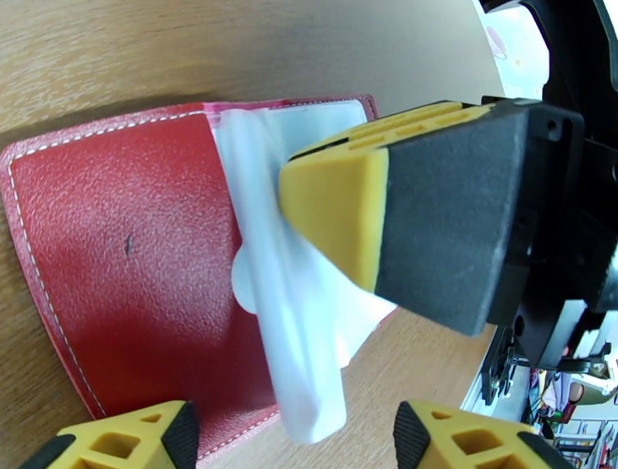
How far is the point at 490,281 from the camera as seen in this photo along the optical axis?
0.07 m

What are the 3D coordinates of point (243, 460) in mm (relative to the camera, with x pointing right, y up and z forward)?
(-23, -80, 105)

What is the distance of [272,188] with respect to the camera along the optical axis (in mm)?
105

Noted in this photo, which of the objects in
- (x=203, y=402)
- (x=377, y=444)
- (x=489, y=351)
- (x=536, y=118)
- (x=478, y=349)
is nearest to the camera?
(x=536, y=118)

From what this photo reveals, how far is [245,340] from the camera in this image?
104mm

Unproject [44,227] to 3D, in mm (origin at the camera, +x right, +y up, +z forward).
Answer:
(-60, 2, 64)

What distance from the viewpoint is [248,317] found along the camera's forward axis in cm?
10.5

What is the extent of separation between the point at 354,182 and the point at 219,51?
69 millimetres

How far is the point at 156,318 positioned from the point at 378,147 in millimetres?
68

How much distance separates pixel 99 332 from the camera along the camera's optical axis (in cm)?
7.3

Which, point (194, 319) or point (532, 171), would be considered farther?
point (194, 319)

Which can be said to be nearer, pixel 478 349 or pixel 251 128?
pixel 251 128

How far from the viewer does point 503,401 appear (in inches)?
15.75

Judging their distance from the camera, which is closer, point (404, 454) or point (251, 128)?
point (404, 454)

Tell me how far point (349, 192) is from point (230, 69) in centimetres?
6.5

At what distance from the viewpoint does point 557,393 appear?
57.9 centimetres

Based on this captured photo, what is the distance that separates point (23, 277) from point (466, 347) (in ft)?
0.94

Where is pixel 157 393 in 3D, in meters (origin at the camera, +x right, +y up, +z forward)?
(-0.041, -0.043, 0.083)

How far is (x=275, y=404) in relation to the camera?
4.40 inches

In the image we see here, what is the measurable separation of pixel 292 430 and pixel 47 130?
0.392 feet

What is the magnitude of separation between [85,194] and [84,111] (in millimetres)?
23

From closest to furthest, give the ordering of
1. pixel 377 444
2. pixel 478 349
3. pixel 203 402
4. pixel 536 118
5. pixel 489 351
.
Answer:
pixel 536 118
pixel 203 402
pixel 377 444
pixel 478 349
pixel 489 351

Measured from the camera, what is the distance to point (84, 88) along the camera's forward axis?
0.07 metres
